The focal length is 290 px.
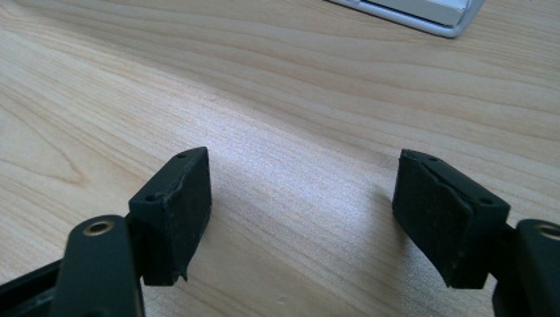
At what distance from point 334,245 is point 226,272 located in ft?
0.124

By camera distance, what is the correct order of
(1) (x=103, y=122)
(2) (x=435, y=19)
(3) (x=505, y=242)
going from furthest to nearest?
1. (2) (x=435, y=19)
2. (1) (x=103, y=122)
3. (3) (x=505, y=242)

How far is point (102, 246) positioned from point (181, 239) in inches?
0.69

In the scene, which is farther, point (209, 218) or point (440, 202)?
point (209, 218)

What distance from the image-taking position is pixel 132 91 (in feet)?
0.432

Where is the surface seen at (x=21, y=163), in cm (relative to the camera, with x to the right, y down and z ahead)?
(-10.3, 0.2, 11.4)

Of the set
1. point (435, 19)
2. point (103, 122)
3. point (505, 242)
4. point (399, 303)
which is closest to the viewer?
point (505, 242)

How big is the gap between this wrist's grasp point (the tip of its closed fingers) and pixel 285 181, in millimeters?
7

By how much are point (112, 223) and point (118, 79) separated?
0.318 feet

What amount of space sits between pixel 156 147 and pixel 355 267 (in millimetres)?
89

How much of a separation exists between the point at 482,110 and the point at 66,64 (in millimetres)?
197

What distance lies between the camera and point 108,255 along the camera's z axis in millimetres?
54

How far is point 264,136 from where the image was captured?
12.0 cm

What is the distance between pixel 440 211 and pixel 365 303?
0.131 ft

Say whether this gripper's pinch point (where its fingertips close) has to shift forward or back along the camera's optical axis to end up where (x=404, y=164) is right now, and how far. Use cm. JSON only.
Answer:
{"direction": "back", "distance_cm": 2.6}

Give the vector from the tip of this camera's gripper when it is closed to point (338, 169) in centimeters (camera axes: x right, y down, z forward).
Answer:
(1.4, -0.2, 0.1)

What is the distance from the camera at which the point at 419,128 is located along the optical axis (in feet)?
0.402

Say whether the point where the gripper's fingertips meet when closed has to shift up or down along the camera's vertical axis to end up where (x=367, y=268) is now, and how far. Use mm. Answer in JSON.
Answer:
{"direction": "down", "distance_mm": 30}

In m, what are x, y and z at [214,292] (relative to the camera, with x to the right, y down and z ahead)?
(-0.021, 0.043, 0.092)

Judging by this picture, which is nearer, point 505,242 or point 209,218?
point 505,242

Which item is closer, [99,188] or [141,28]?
[99,188]

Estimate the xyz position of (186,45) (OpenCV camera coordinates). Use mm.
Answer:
(-47, -58, 146)

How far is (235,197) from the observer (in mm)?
108

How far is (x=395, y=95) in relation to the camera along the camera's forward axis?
0.430ft

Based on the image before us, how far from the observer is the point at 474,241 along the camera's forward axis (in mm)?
64

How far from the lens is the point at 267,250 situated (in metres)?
0.098

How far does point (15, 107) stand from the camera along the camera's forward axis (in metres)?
0.127
